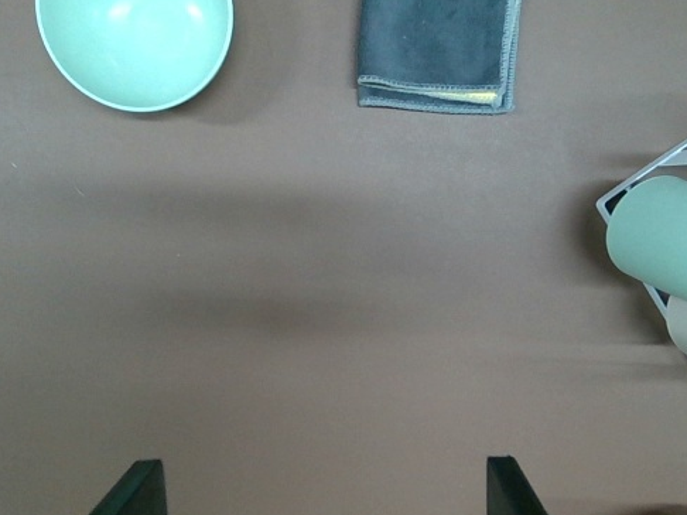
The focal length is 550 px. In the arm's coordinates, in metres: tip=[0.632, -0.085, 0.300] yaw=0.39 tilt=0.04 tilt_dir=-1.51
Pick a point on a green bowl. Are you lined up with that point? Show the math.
Green bowl: at (136, 17)
Spot straight below the gripper: (352, 280)
Gap right in the picture ≈ -0.161 m
Gap up in the picture ≈ 0.211 m
Picture right, in the arm's axes = (cos(yaw), sin(yaw)) = (cos(0.39), sin(0.39)) = (0.925, 0.380)
Picture up, in the arm's axes = (-sin(yaw), cos(yaw)) = (-0.380, 0.925)
Move = gap right · picture right + gap up · picture up = -0.161 · (0.925, 0.380) + 0.211 · (-0.380, 0.925) = (-0.229, 0.134) m
New position = tip + move = (0.632, -0.085) + (-0.229, 0.134) = (0.403, 0.049) m
Length of the move = √((-0.229)² + 0.134²) = 0.265 m
Lined up (within 0.02 m)? 0.265 ≥ 0.02, so no
